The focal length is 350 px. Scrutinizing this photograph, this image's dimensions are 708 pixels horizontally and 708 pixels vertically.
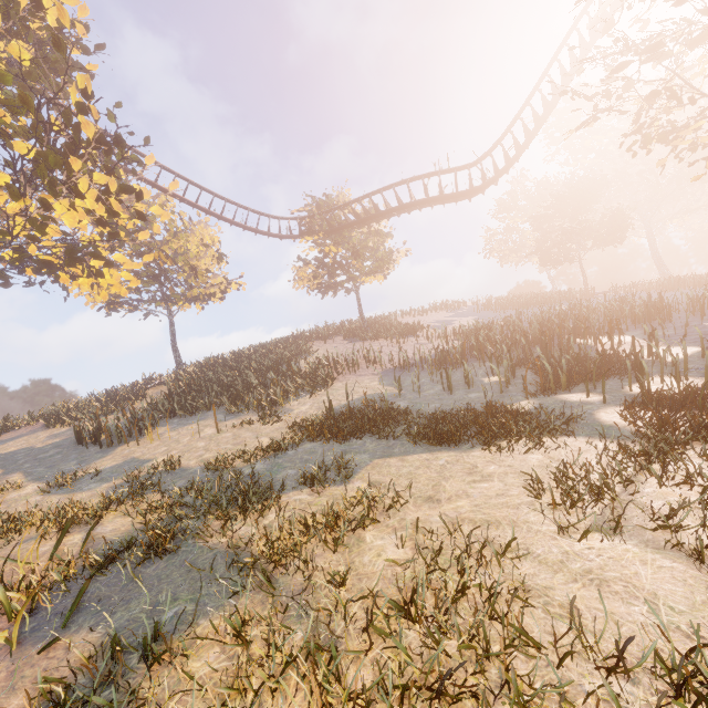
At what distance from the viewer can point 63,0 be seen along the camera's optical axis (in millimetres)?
13344

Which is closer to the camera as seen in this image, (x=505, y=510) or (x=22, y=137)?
(x=505, y=510)

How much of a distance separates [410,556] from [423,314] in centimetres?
3718

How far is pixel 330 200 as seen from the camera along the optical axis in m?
30.3

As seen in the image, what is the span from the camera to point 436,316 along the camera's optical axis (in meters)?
38.2

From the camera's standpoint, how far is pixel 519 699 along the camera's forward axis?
8.09 ft

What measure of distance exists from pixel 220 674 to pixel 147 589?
2149mm

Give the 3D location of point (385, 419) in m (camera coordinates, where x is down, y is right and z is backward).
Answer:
(1.96, 0.94, -10.52)

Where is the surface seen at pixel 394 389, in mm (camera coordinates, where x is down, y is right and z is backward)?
(1399, 1571, -13773)

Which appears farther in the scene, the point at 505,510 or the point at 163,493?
the point at 163,493

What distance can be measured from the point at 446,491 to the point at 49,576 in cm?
641

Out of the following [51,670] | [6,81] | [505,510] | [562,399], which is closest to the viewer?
[51,670]

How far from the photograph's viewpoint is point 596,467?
5.39 metres

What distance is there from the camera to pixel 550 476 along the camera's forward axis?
5.79 m

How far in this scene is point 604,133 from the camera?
3791 cm

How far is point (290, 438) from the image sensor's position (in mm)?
10398

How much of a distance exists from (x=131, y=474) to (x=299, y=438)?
14.4 feet

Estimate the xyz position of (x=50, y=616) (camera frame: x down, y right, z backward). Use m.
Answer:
(3.37, -3.90, -4.55)

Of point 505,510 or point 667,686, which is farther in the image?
point 505,510

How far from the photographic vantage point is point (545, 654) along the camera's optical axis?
270cm

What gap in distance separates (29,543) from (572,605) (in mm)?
9004

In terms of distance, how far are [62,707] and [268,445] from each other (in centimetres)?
667

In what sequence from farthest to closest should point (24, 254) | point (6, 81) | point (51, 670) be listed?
1. point (24, 254)
2. point (6, 81)
3. point (51, 670)
